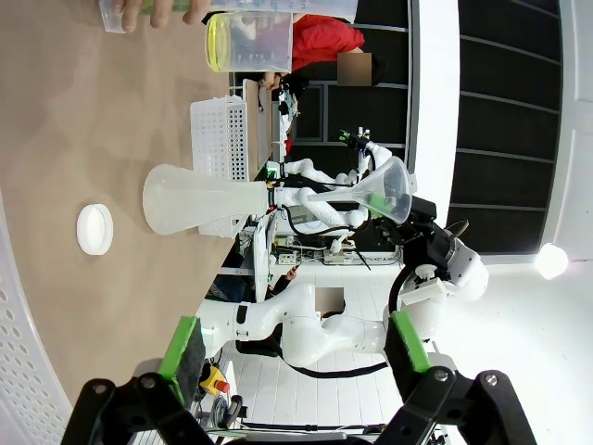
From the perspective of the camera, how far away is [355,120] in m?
4.458

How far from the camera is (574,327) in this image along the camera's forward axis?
10.310 feet

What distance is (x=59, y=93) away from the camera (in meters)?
0.236

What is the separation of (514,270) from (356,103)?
3.631 m

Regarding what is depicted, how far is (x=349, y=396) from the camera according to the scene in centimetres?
290.3

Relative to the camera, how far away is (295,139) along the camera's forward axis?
460.7cm

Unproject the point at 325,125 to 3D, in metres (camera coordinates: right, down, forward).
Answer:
(0.428, -1.428, 4.498)

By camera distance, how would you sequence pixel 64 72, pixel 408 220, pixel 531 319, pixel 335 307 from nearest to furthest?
pixel 64 72, pixel 408 220, pixel 335 307, pixel 531 319

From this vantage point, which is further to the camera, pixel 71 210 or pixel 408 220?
pixel 408 220

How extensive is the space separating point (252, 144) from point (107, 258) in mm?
1658

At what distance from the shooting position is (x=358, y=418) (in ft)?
8.704

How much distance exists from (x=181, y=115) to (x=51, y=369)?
19.46 inches

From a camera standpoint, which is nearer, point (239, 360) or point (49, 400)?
point (49, 400)

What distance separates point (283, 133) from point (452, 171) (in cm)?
243.6

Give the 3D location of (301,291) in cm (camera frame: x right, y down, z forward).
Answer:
(2.0, 18.9, 99.6)

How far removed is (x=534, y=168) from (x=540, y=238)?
1319 mm

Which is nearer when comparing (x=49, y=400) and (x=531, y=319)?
(x=49, y=400)

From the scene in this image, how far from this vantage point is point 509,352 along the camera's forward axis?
3.067m

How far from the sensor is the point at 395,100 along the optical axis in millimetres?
4269

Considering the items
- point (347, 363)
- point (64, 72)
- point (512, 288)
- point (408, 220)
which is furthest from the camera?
point (512, 288)

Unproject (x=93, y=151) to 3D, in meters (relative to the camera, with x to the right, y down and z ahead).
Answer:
(-0.214, -0.082, 0.305)

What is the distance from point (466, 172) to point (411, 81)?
153.8 cm

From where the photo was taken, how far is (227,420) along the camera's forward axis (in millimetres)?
1040
